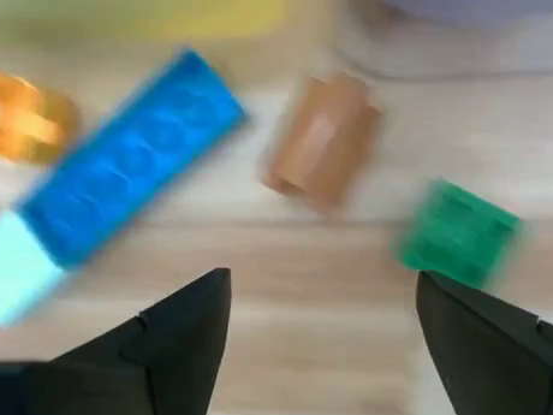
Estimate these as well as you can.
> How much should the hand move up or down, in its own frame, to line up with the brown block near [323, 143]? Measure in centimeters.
Up 3.3 centimeters.
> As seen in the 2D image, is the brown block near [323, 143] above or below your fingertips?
Above.
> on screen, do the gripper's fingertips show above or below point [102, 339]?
Above.
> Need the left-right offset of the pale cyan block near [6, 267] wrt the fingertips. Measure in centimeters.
Left 12.5 centimeters.
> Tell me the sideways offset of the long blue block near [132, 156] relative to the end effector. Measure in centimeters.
Left 7.1 centimeters.
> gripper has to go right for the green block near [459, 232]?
Yep.
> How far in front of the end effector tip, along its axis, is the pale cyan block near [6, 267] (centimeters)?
Roughly 4.4 centimeters.
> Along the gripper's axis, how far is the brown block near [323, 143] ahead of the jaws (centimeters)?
Roughly 3.5 centimeters.
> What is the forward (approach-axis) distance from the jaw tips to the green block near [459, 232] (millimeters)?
Roughly 20 millimeters.
